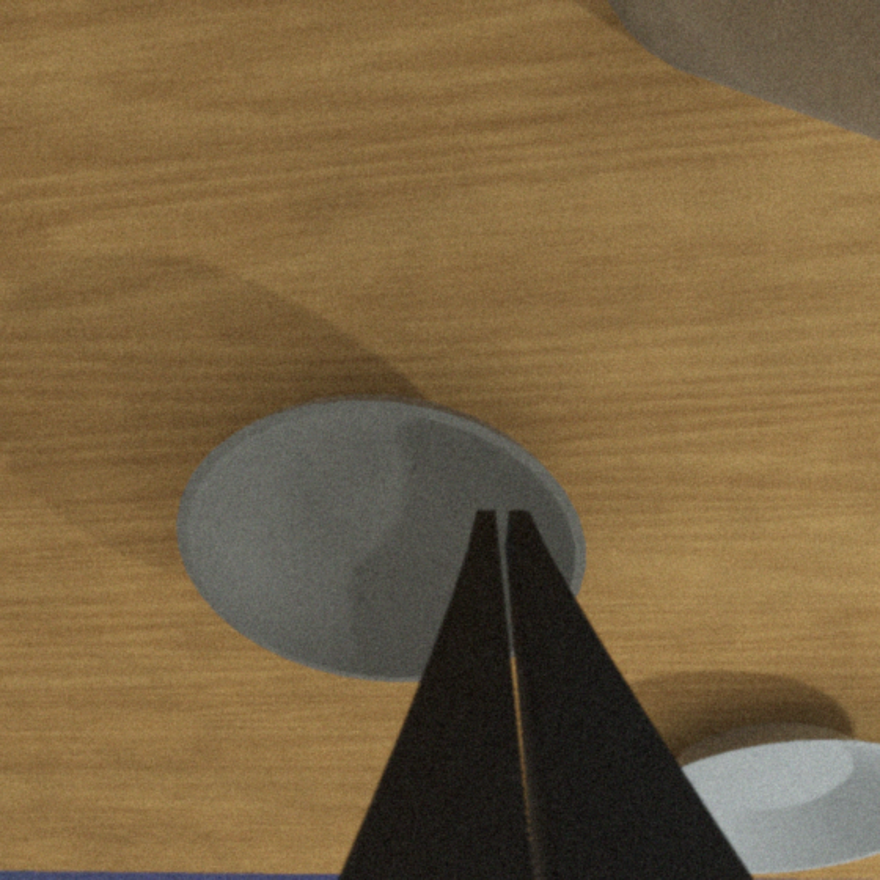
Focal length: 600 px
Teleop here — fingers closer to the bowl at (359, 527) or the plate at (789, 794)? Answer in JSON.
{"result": "bowl"}

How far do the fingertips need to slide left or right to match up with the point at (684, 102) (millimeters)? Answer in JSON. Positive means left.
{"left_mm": -40}

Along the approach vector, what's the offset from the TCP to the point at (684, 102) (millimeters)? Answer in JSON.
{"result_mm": 69}

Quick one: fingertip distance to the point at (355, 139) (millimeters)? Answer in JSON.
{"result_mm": 91}

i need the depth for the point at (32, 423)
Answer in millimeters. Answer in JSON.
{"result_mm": 182}

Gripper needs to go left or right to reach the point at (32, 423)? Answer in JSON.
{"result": "left"}

